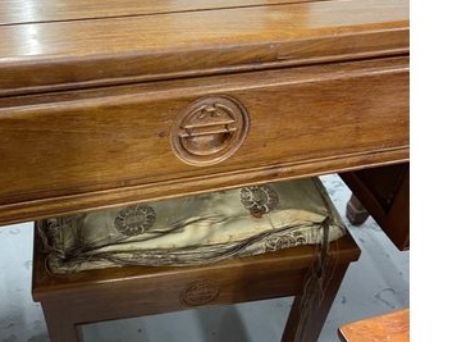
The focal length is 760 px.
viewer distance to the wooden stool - 116.1 cm
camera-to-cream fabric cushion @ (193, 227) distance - 110.6 cm
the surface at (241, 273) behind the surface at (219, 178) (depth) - 24.0 cm
